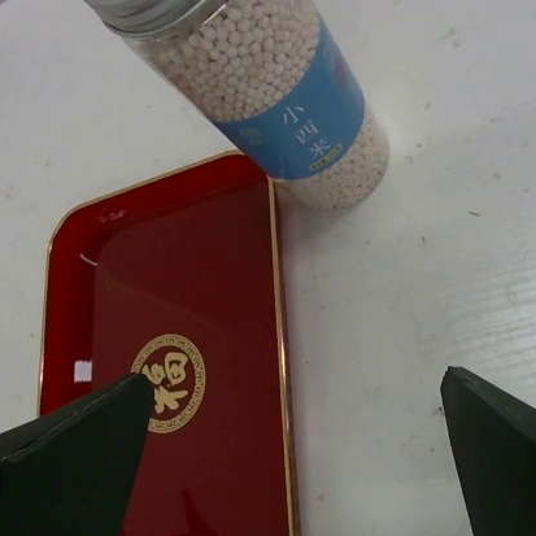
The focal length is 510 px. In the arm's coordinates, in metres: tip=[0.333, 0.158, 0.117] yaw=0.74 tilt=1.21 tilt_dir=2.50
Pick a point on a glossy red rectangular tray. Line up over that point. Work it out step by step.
Glossy red rectangular tray: pixel (181, 261)
Going straight down, the gripper lands at: (395, 412)
Offset right in the picture ~ -0.124 m
Offset up in the picture ~ 0.094 m
Picture right, in the arm's axes = (cos(yaw), sin(yaw)) = (cos(0.74), sin(0.74)) = (0.738, 0.674)
Picture up, in the arm's axes = (-sin(yaw), cos(yaw)) = (-0.674, 0.738)
Move = offset right * picture right + offset up * picture up = -0.124 * (0.738, 0.674) + 0.094 * (-0.674, 0.738) = (-0.155, -0.014) m
Target = tip + move = (0.333, 0.158) + (-0.155, -0.014) = (0.178, 0.144) m
Length of the move = sqrt((-0.155)**2 + (-0.014)**2) = 0.156 m
Lined up before moving (within 0.02 m)? 0.156 >= 0.02, so no
